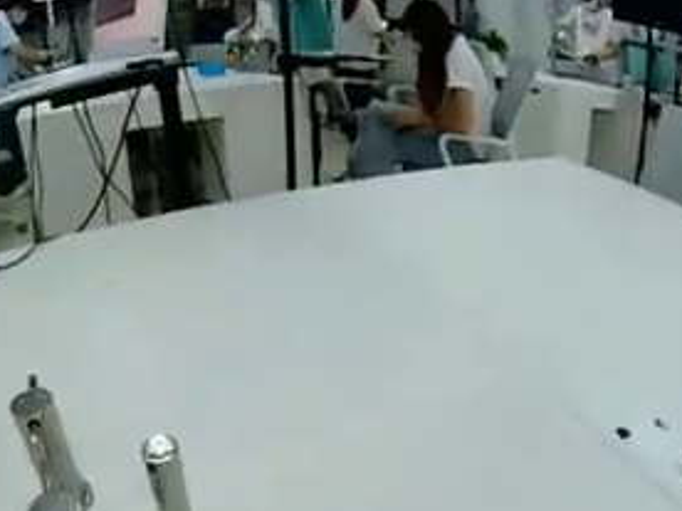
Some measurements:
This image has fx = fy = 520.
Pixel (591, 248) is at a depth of 21.5 inches.
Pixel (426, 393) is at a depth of 12.2 inches.
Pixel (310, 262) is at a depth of 18.6 inches.
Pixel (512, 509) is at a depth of 8.9 inches.
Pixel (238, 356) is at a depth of 13.1 inches.
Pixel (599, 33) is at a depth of 155.0 inches.
